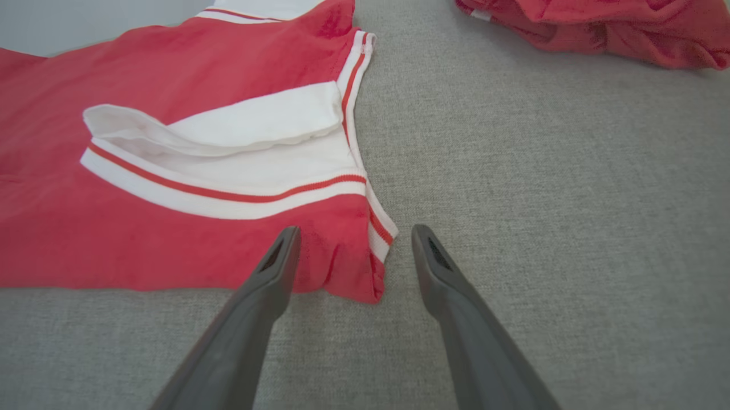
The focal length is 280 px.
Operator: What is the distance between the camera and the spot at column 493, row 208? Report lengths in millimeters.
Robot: 131 millimeters.
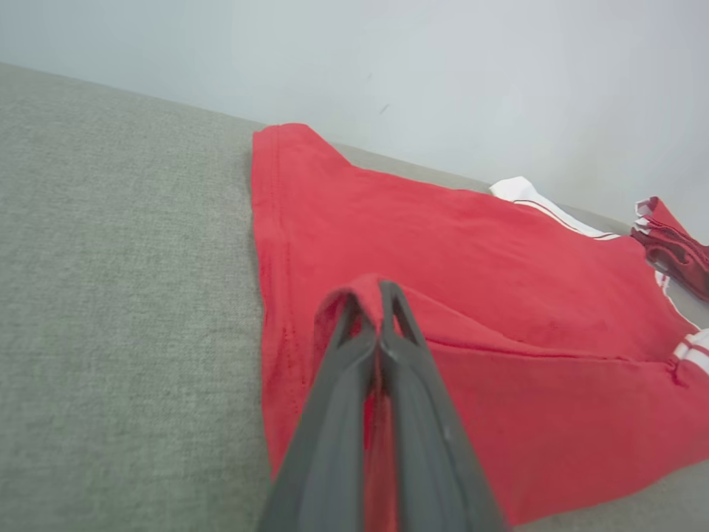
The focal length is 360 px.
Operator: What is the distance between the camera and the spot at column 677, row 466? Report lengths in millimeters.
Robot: 201 millimeters.
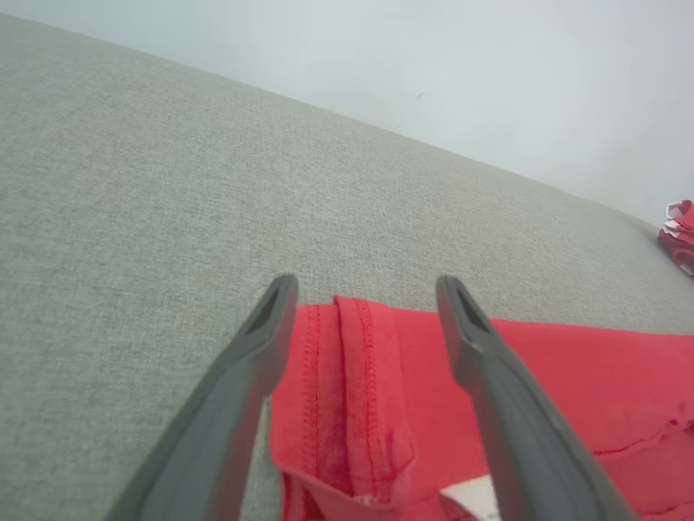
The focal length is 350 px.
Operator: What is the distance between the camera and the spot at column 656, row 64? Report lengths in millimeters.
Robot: 545 millimeters.
